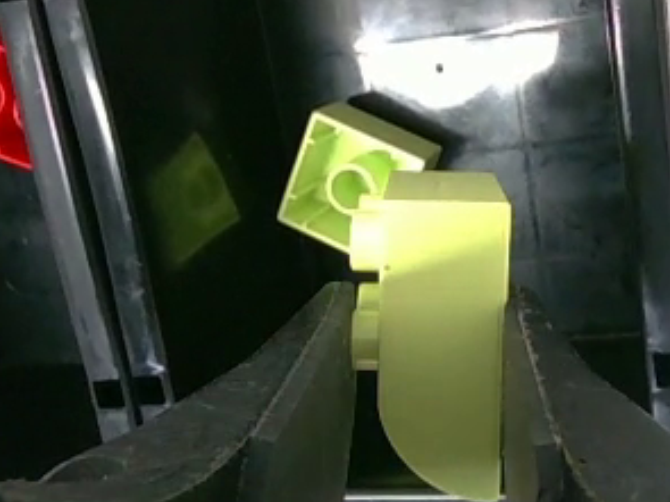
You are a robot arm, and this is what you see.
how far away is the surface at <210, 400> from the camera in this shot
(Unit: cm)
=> 9.8
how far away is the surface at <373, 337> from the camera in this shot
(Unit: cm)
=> 14.4
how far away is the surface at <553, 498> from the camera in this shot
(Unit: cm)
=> 6.4
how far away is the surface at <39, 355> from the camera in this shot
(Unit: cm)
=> 30.4
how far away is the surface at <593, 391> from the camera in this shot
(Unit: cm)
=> 9.5
